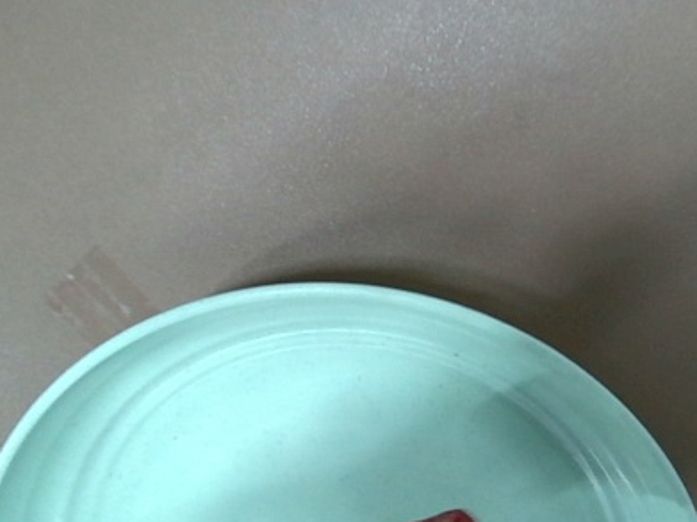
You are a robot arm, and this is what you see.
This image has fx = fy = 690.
the spot at pixel 425,453 camera range = 7.2 in.
lens-to-spot at pixel 223,68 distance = 7.0 in.
line length the spot at pixel 628,481 to the spot at pixel 223,68 = 5.7 in.
the spot at pixel 341,27 distance from lens = 6.8 in.
